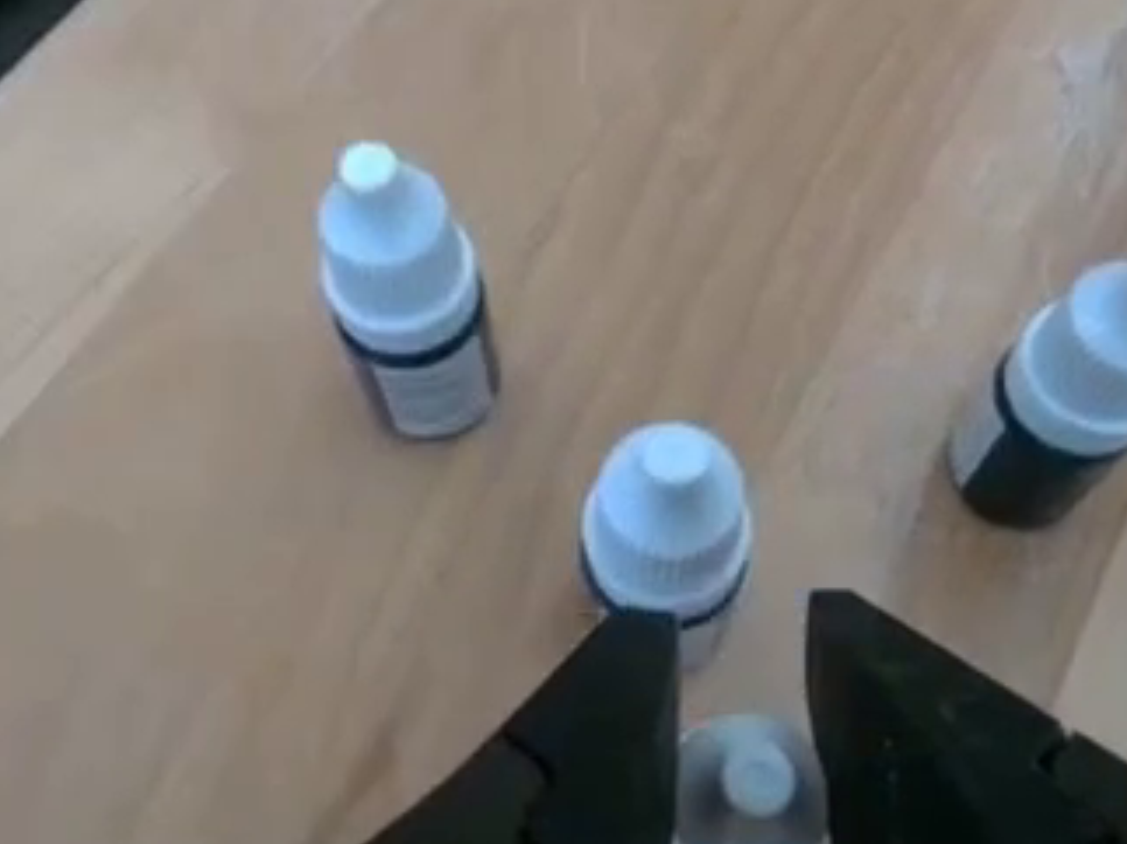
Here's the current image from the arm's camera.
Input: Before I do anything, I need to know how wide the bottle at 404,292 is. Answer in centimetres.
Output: about 1.7 centimetres
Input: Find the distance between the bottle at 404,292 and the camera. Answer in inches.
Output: about 5.0 inches
